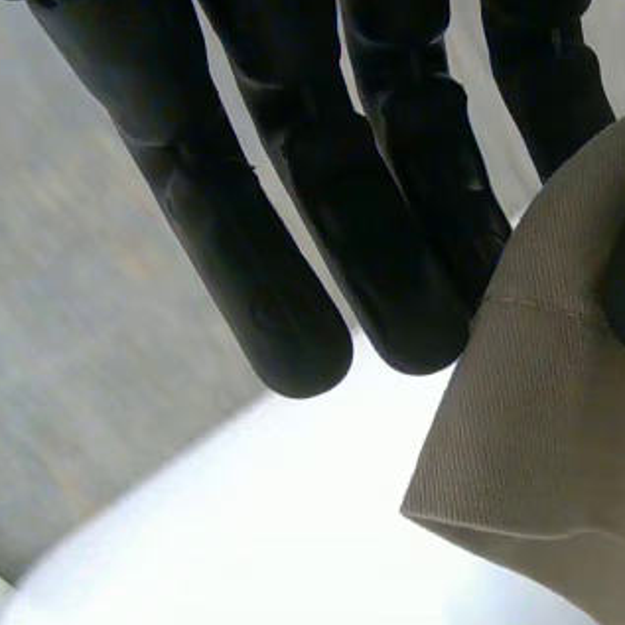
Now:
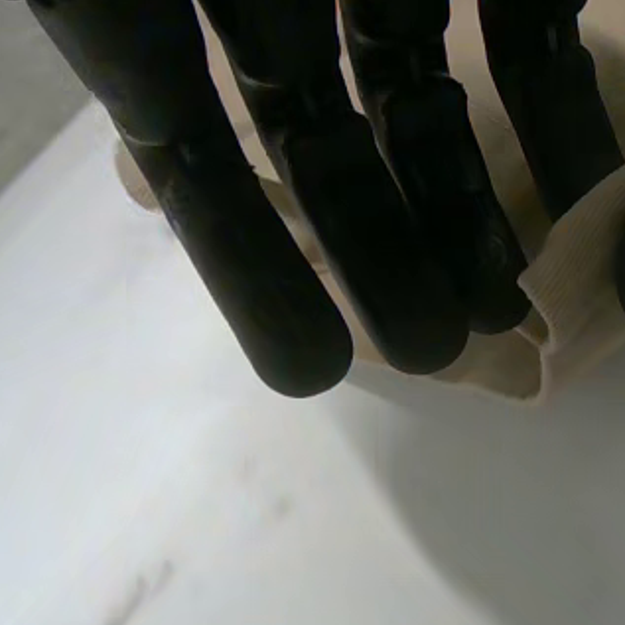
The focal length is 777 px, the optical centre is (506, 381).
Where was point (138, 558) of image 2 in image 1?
out of view
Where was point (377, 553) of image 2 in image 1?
out of view
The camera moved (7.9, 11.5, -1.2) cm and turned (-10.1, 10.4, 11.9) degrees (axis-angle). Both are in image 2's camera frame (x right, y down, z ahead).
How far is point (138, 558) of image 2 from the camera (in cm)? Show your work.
In image 1: out of view, so can't triangulate
Depth by eye ≈ 21.1 cm
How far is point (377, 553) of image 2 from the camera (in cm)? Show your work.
In image 1: out of view, so can't triangulate
Depth by eye ≈ 16.5 cm
